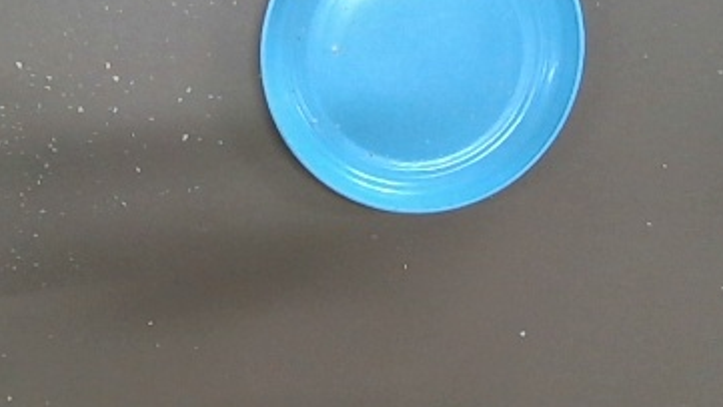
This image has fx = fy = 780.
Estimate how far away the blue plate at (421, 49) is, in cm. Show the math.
Actual span ≈ 19.8 cm
Edges: (261, 49), (583, 49)
Span in the image = 583 - 261 = 322 px
Distance from the camera = focal length · actual span / span in the image = 780 · 19.8 / 322 = 48.0 cm
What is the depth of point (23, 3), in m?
0.471
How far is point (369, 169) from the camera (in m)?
0.495
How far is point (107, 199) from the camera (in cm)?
49.8
